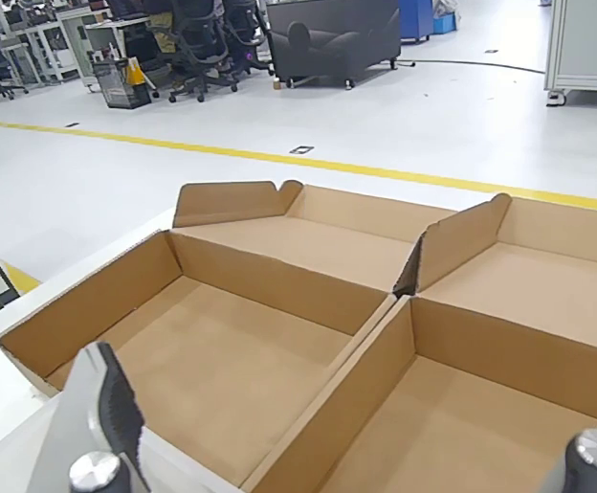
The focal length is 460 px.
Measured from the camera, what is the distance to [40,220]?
100.81 inches

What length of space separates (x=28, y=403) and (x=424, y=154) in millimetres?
2097

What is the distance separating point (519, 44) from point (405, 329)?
4.178 meters

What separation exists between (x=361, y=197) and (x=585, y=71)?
226.6cm

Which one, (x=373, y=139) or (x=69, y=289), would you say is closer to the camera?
(x=69, y=289)

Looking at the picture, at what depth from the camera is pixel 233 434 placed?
374 millimetres

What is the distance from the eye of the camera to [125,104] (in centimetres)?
446.1

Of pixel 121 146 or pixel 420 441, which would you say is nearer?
pixel 420 441

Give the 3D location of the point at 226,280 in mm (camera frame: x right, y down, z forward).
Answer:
(-82, 39, 533)

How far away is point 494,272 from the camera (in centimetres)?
41.2

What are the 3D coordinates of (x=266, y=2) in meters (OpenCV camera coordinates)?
(-0.259, -1.978, 4.077)

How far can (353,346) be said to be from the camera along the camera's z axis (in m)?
0.337

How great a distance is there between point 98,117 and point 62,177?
1399 mm

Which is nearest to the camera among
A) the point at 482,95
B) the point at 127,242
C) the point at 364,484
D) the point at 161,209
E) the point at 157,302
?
the point at 364,484

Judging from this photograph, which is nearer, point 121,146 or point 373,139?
point 373,139

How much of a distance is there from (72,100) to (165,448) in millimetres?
5588

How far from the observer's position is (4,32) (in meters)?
5.120

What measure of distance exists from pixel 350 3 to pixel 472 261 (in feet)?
11.214

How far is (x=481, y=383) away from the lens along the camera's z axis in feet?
1.153

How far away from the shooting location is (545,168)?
187.1 cm

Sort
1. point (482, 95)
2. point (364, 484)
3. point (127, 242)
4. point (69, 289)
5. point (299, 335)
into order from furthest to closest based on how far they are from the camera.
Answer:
1. point (482, 95)
2. point (127, 242)
3. point (69, 289)
4. point (299, 335)
5. point (364, 484)

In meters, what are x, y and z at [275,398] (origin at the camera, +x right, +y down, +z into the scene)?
(-0.023, 0.133, 0.395)

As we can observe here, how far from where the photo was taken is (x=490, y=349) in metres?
0.338
